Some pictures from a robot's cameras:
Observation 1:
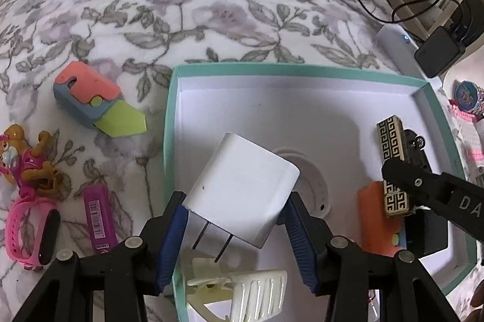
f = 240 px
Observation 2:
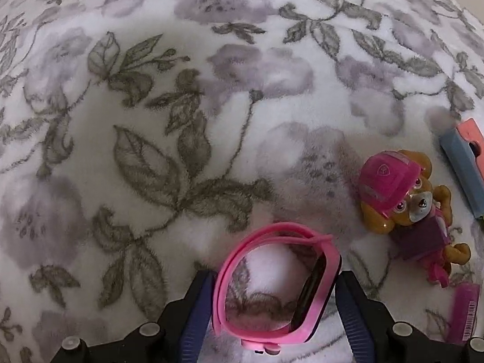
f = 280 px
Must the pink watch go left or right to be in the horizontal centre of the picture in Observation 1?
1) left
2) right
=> 2
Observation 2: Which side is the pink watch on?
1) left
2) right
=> 2
